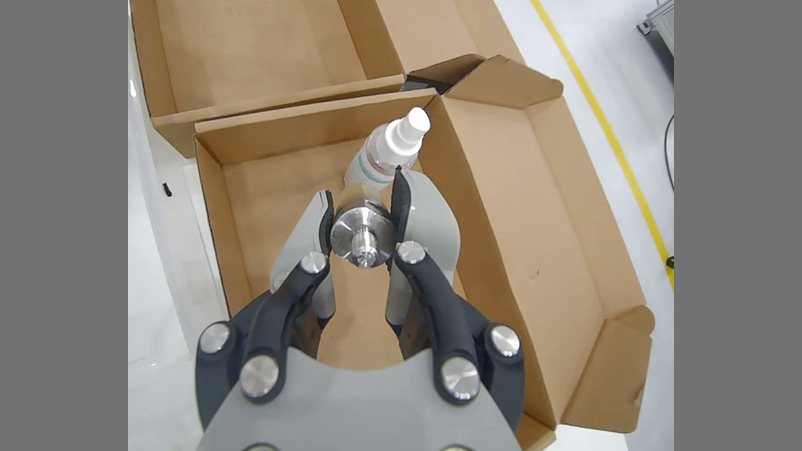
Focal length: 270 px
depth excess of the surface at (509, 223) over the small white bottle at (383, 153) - 9.5 centimetres
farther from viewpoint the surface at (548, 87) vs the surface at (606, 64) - the surface at (606, 64)
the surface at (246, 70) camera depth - 24.6 centimetres
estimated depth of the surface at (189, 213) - 22.0 centimetres
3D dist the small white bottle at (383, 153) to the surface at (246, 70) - 20.1 centimetres
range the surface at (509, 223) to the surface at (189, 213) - 29.9 centimetres
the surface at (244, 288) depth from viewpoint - 21.1 centimetres
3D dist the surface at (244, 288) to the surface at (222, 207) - 6.8 centimetres
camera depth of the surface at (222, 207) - 20.1 centimetres
